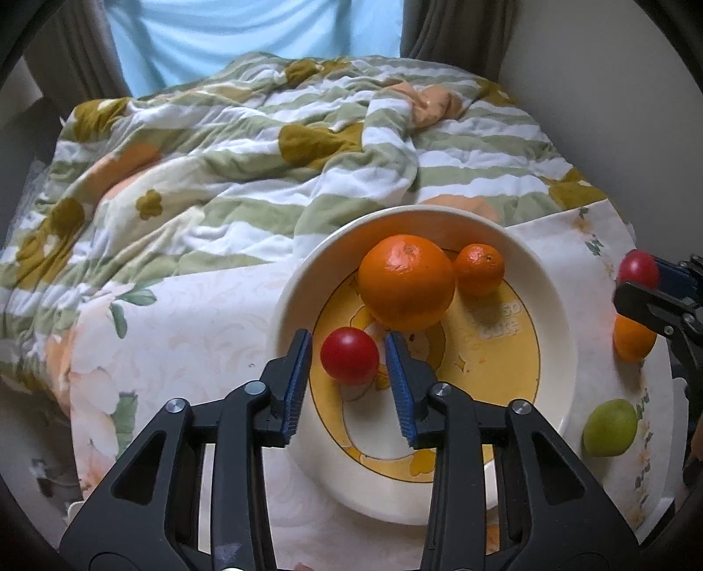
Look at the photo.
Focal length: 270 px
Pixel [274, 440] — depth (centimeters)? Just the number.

6.5

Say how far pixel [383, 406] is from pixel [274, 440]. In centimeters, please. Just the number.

9.7

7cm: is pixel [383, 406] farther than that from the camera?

Yes.

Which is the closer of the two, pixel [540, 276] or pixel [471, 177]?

pixel [540, 276]

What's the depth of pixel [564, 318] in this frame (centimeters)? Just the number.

14.4

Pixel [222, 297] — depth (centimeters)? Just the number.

18.7

